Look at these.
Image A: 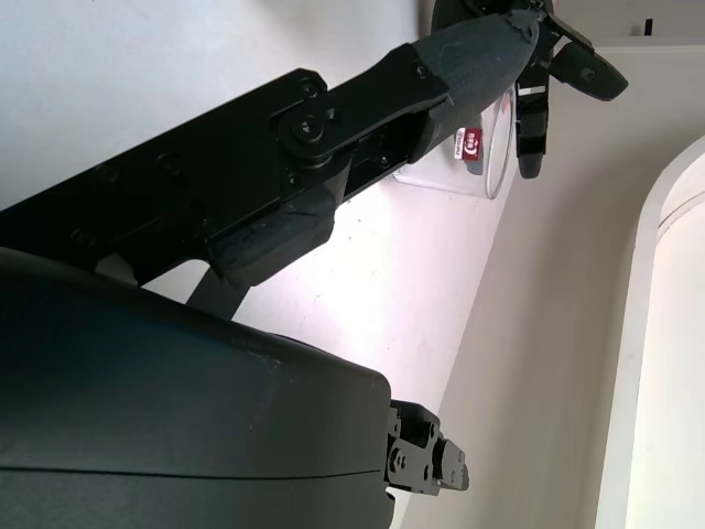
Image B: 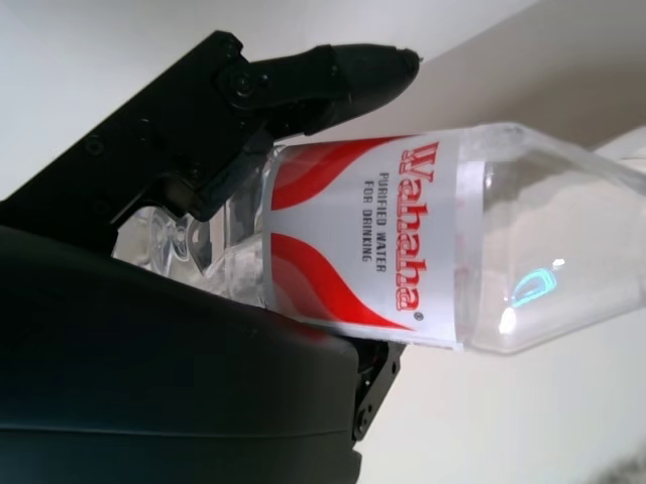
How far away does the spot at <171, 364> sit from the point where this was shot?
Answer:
5.7 cm
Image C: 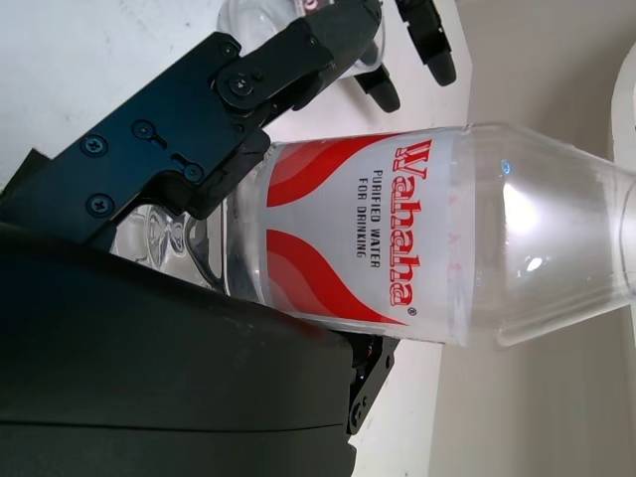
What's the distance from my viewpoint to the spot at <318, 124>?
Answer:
33.7 cm
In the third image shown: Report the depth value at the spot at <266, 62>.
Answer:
8.2 cm
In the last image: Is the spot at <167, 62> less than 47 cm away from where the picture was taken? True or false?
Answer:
true
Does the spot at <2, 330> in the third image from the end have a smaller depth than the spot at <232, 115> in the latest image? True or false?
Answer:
true
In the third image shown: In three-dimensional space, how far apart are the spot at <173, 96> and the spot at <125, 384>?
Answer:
5.1 cm
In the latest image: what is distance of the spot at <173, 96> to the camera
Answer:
7.3 cm
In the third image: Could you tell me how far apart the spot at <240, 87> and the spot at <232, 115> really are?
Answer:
0.6 cm
